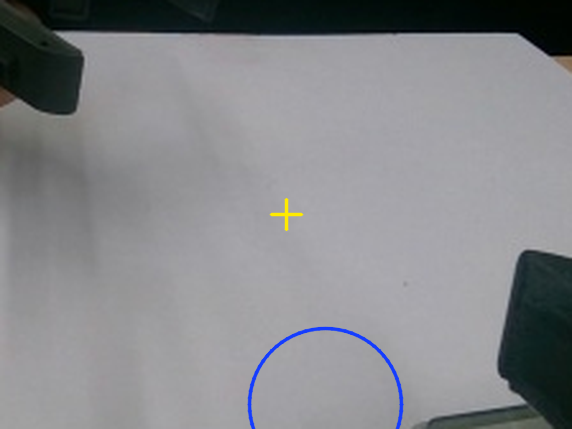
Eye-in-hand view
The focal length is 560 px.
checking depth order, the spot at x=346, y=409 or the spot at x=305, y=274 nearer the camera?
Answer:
the spot at x=346, y=409
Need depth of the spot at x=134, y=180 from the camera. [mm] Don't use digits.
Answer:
two hundred ninety-two millimetres
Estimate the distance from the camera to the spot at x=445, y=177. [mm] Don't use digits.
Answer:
three hundred fifty-three millimetres
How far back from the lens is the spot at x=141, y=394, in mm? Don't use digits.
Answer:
two hundred millimetres
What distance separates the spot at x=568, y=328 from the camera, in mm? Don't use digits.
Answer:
seventy-nine millimetres
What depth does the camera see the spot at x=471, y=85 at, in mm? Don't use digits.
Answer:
four hundred fifty-five millimetres
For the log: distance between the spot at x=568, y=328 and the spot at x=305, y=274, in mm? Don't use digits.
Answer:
one hundred ninety-one millimetres
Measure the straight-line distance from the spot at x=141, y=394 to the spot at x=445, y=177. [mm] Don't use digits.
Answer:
two hundred thirty millimetres
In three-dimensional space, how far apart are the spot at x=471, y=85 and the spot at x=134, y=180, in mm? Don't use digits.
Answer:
two hundred eighty-four millimetres
